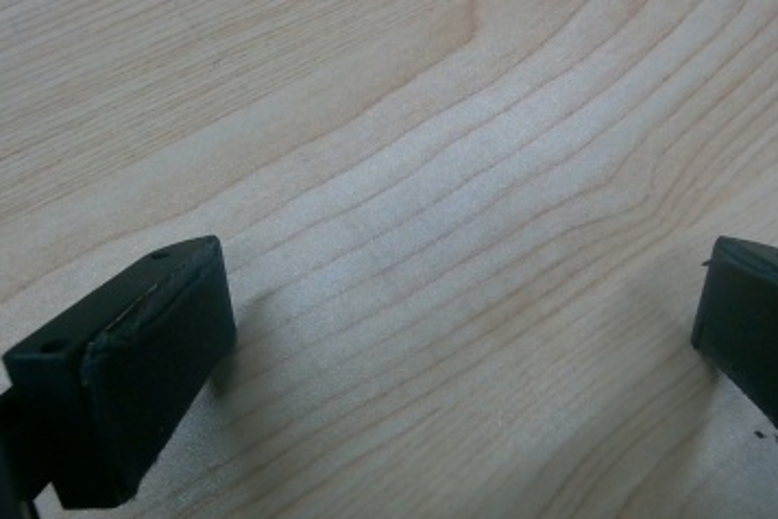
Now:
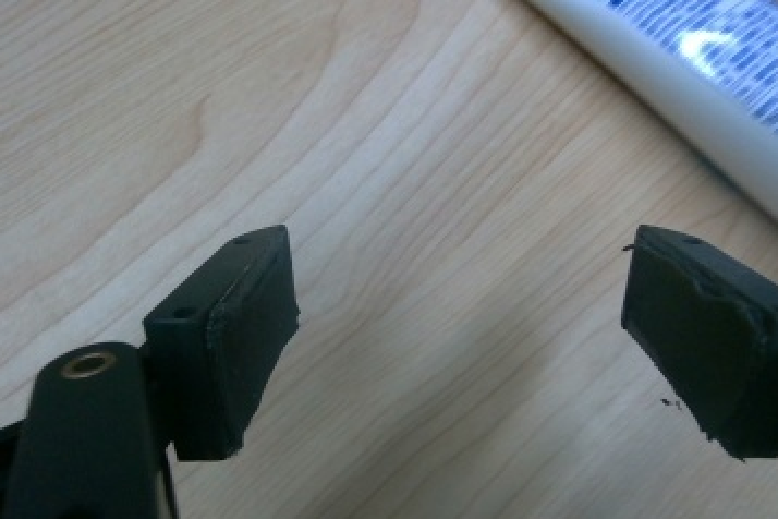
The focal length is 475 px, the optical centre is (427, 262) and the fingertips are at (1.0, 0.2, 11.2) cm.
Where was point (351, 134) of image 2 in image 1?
[640, 40]
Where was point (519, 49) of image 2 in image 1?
out of view
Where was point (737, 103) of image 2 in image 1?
out of view
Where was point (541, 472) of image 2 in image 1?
out of view
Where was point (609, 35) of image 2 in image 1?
out of view
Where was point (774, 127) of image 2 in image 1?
out of view
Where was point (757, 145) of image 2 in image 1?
out of view
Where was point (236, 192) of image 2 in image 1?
[516, 81]
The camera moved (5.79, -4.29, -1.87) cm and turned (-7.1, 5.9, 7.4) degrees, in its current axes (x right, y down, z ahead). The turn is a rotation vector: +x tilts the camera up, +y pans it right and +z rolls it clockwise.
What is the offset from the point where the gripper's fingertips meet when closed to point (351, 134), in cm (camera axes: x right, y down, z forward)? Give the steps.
Match in image 1: (640, 40)
Lens distortion: small
With the camera's turn undone = (640, 40) rotated by (7.1, -5.9, -7.4) degrees = (562, -50)
Parallax in x = 562 - 351 = 211 px
Pixels from centre = 562 - 427 = 135 px
Depth = (focal length × move right - pixels from centre × move ahead) / parallax = (475 × 5.79 - 135 × (-1.87)) / 211 = (2750.25 - (-252.45)) / 211 = 3002.7 / 211 = 14.2 cm
Right of the camera = (x - centre x) × depth / focal length = (351 - 427) × 14.2 / 475 = -2.3 cm
Down from the camera = (y - centre y) × depth / focal length = (134 - 262) × 14.2 / 475 = -3.8 cm
From the fingertips = (right, down, depth) - fingertips = (-2.3, -3.8, 14.2) - (1.0, 0.2, 11.2) = (-3.3, -4.0, 3.0) cm
If I closed now, would that point be between the fingertips? no
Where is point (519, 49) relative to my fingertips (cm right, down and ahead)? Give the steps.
Match in image 1: out of view, so can't triangulate
Depth ≈ 15.3 cm
Right of the camera = (x - centre x) × depth / focal length = (519 - 427) × 15.3 / 475 = 3.0 cm
Down from the camera = (y - centre y) × depth / focal length = (49 - 262) × 15.3 / 475 = -6.9 cm
From the fingertips = (right, down, depth) - fingertips = (3.0, -6.9, 15.3) - (1.0, 0.2, 11.2) = (2.0, -7.1, 4.1) cm
If I closed now, would that point be between the fingertips? no
